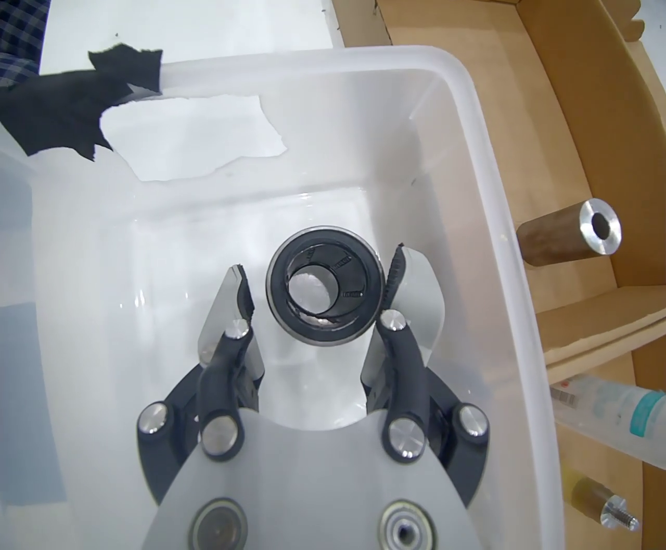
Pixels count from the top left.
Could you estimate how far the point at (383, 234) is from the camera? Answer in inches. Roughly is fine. 7
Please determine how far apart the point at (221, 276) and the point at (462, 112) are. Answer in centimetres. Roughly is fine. 16
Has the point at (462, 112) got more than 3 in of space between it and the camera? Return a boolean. True
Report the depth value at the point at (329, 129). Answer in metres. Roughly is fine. 0.12
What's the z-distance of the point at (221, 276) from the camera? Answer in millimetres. 171
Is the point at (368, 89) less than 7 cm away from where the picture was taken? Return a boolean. False
